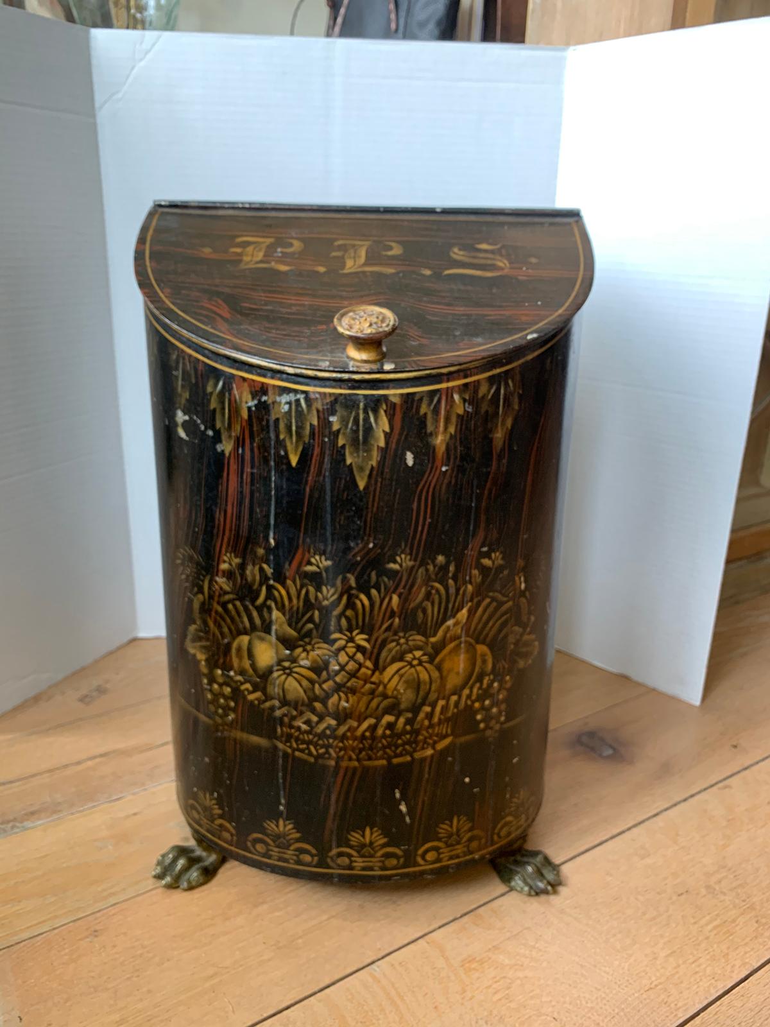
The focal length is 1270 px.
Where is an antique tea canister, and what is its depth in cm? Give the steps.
Pixel: (362, 527)
Edges: (362, 208), (362, 876)
Size in pixels = 876 - 208 = 668 px
True size: about 42.4 cm
Depth = focal length * true size / size in pixels = 1270 * 42.4 / 668 = 80.6 cm
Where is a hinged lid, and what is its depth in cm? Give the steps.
Pixel: (360, 284)
Edges: (138, 280), (588, 287)
Size in pixels = sqrt((588 - 138)^2 + (287 - 280)^2) = 450 px
True size: about 28.8 cm
Depth = focal length * true size / size in pixels = 1270 * 28.8 / 450 = 81.3 cm
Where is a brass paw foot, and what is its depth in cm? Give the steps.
Pixel: (187, 866)
Edges: (152, 874), (224, 857)
Size in pixels = sqrt((224 - 152)^2 + (874 - 857)^2) = 74 px
True size: about 5.3 cm
Depth = focal length * true size / size in pixels = 1270 * 5.3 / 74 = 91.0 cm
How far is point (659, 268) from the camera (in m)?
1.078
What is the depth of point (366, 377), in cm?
74.1
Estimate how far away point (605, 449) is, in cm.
116.5
